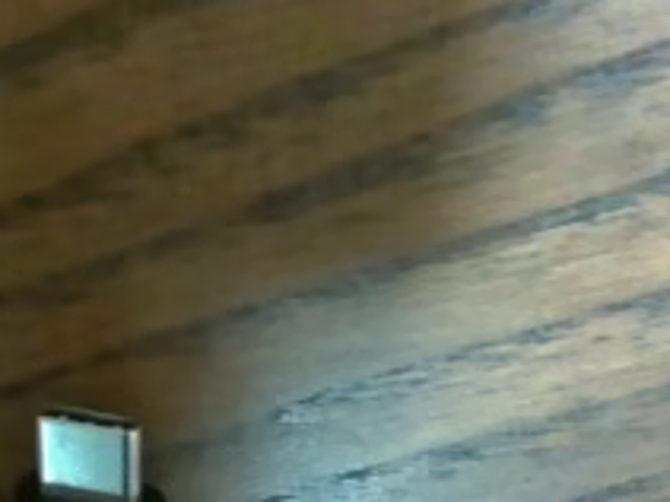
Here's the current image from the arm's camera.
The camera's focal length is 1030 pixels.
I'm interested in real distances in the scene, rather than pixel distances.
How far is it from pixel (509, 81) over to pixel (490, 154)? -> Close to 0.5 centimeters.
what depth is pixel (541, 455) at -> Roughly 8.8 centimeters.
Give me the depth of pixel (509, 81). -> Around 7.6 centimeters.
does pixel (306, 93) sit further than 5 centimeters away from the lens -> Yes
